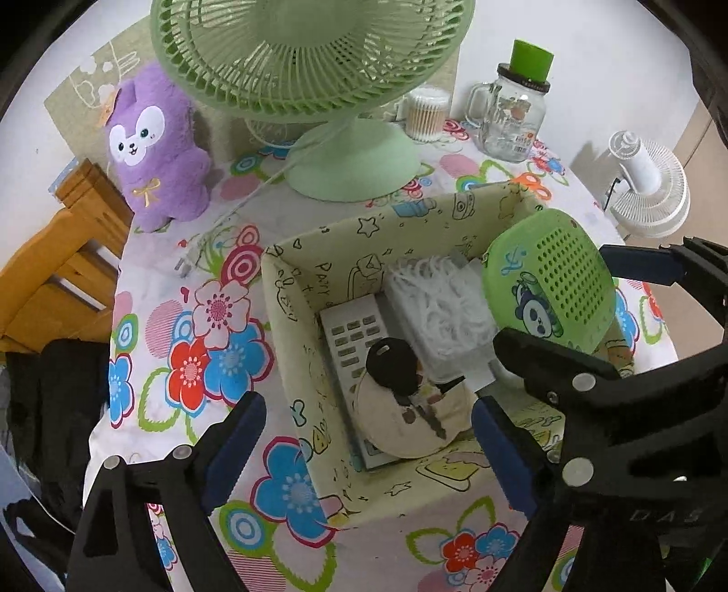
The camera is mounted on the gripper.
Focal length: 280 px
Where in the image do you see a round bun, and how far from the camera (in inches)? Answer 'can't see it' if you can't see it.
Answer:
can't see it
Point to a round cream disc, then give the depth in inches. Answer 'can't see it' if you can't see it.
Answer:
x=412, y=428, 6.5 inches
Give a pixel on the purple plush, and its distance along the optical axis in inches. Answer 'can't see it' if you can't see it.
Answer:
x=155, y=150, 7.9 inches
